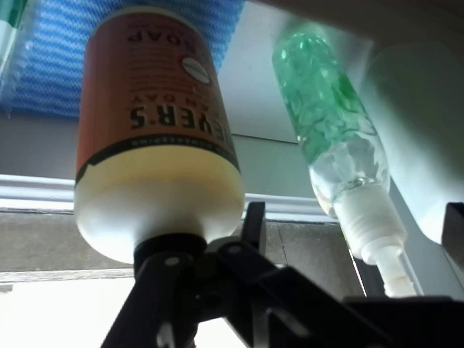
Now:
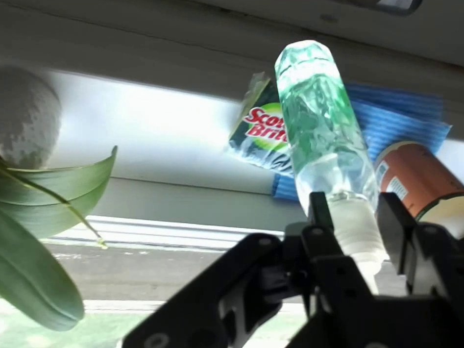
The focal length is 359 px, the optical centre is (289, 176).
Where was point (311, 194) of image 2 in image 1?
moved
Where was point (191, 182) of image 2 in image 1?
out of view
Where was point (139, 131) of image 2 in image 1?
out of view
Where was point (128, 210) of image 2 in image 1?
out of view
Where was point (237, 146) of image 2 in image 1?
out of view
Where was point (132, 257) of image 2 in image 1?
out of view
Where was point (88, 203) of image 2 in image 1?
out of view
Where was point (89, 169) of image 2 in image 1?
out of view
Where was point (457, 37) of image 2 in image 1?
out of view
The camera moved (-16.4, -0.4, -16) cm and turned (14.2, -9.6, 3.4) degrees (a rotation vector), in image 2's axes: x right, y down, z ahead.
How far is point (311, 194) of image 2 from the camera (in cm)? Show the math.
In image 1: it moved, so can't triangulate
Depth ≈ 16.2 cm
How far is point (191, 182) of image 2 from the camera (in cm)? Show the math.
In image 1: out of view, so can't triangulate
Depth ≈ 36.9 cm
